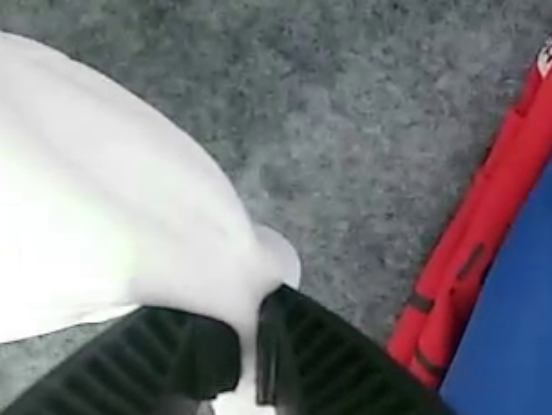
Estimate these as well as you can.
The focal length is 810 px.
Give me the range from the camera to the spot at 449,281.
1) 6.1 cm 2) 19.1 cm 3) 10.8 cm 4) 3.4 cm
2
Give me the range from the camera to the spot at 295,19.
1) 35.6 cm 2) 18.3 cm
2
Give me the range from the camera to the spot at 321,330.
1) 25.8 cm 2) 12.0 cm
2
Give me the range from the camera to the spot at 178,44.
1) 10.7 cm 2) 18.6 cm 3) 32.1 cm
2
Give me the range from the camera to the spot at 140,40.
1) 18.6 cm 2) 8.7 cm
1
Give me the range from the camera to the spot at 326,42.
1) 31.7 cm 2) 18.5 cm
2
